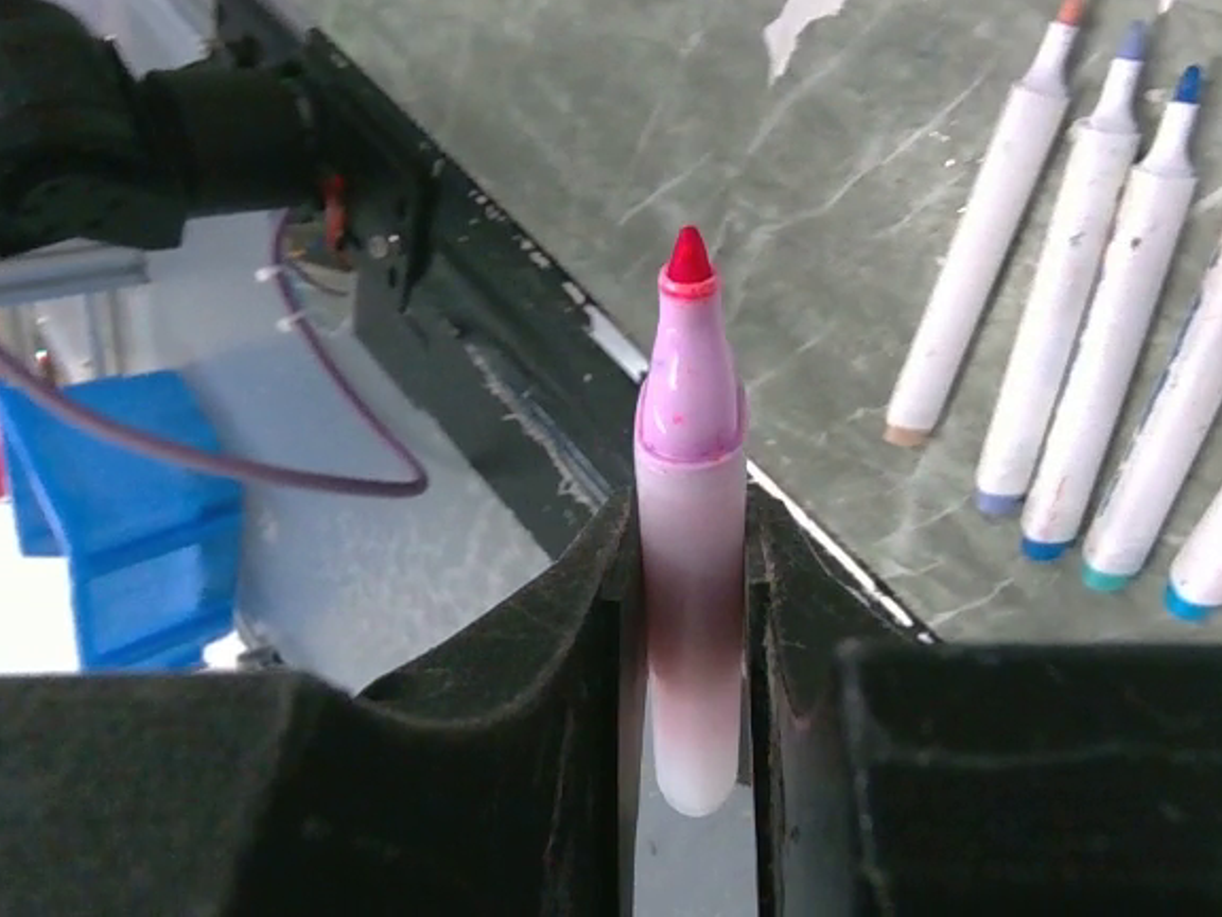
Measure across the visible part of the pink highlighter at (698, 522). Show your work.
Actual size ≈ 1.4 cm
Opposite edges: (639, 522), (743, 522)
Apparent size = 743 − 639 = 104 px
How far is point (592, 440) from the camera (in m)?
0.347
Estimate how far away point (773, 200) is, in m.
0.258
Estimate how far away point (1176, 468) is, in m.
0.193
